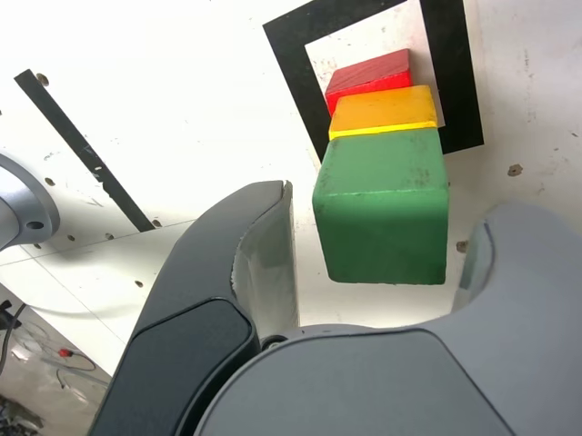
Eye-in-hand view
nearer the camera, the point at (413,18) or the narrow straight black strip at (86,150): point at (413,18)
depth to the yellow matte cube at (384,111) (centimeters): 14.2
the orange-red matte cube at (368,76) or the point at (162,323) in front: point at (162,323)
the point at (36,147)-the white tabletop at (183,91) closer to camera: white tabletop at (183,91)
